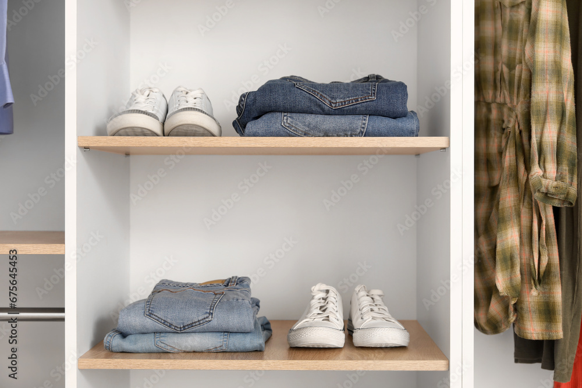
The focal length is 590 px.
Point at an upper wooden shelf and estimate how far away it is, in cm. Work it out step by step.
Location: (261, 145)
Endpoints: (77, 142), (447, 145)
Size in pixels = sqrt((447 - 77)**2 + (145 - 142)**2) = 370 px
Actual size ~ 66.9 cm
Depth = focal length * actual size / size in pixels = 590 * 66.9 / 370 = 106.7 cm
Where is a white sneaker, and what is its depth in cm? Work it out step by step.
Location: (320, 321)
Endpoints: (308, 346), (334, 288)
Size in pixels = sqrt((334 - 308)**2 + (346 - 288)**2) = 64 px
Actual size ~ 11.9 cm
Depth = focal length * actual size / size in pixels = 590 * 11.9 / 64 = 109.7 cm
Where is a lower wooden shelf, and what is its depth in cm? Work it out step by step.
Location: (288, 355)
Endpoints: (78, 361), (442, 352)
Size in pixels = sqrt((442 - 78)**2 + (361 - 352)**2) = 364 px
Actual size ~ 65.3 cm
Depth = focal length * actual size / size in pixels = 590 * 65.3 / 364 = 105.8 cm
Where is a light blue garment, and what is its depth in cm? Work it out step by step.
Location: (332, 125)
Endpoints: (248, 125), (419, 125)
Size in pixels = 419 - 248 = 171 px
Actual size ~ 31.7 cm
Depth = focal length * actual size / size in pixels = 590 * 31.7 / 171 = 109.4 cm
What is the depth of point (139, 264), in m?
1.352
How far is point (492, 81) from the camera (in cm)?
119.9
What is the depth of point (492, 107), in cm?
119.8
